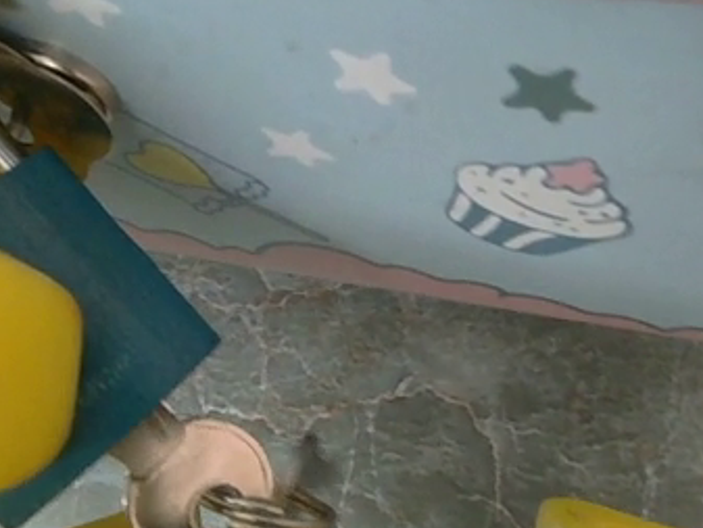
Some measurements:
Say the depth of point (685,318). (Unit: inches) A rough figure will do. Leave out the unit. 4
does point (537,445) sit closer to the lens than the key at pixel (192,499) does no
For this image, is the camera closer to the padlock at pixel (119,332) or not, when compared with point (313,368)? yes
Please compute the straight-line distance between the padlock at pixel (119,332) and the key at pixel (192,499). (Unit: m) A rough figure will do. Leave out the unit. 0.02
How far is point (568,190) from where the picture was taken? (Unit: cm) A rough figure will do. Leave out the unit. 8
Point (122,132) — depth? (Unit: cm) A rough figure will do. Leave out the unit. 9
